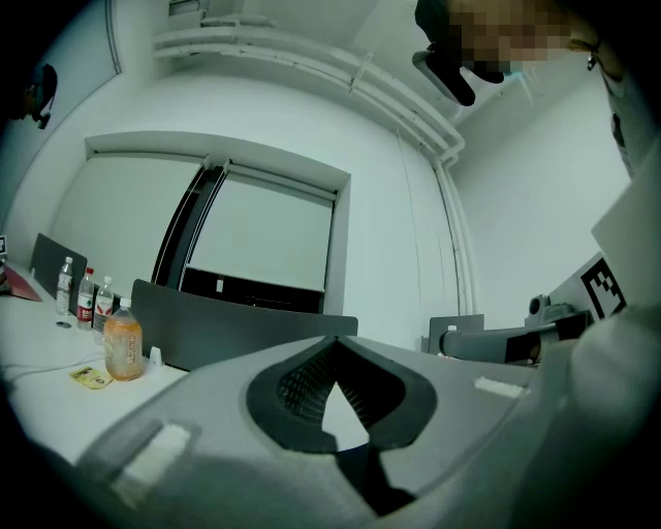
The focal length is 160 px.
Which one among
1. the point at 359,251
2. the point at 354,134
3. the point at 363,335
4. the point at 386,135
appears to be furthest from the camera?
the point at 386,135

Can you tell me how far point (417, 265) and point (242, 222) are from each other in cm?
103.1

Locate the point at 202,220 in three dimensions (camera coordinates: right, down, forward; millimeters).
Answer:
(-653, -198, 634)

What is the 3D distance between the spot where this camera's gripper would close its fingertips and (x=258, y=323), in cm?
41.3

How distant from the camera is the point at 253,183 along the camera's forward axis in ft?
2.59

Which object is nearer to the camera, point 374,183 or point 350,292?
point 350,292

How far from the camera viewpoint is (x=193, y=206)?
62.5 cm

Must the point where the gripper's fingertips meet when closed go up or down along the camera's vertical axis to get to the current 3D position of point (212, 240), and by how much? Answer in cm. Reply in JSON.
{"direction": "up", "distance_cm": 14.9}

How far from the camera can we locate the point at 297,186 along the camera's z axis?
87.9 cm

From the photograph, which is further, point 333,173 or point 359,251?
point 333,173

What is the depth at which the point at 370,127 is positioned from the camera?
1.15 meters

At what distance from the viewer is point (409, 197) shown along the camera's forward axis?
3.441ft

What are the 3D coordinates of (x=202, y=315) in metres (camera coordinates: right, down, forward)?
(-0.383, 0.164, 0.364)

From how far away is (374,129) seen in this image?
3.818 feet

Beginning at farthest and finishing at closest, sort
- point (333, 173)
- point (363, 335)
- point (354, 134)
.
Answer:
point (354, 134), point (333, 173), point (363, 335)

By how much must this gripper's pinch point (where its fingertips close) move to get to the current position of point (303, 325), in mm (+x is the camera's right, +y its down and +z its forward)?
(-105, 157, 359)

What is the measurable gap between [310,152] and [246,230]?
552 mm

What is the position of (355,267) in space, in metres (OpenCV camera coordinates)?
(0.099, 0.031, 0.688)

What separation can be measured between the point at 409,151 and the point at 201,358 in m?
2.08

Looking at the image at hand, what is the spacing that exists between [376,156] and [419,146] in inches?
37.46

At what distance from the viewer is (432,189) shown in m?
1.28

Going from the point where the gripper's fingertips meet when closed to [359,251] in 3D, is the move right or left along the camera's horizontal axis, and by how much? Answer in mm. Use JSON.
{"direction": "right", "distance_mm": 116}

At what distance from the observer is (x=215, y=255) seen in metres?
0.63

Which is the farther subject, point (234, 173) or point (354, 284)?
point (234, 173)

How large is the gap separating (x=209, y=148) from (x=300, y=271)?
875 mm

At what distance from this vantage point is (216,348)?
0.36 m

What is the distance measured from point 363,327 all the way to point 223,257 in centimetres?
71.5
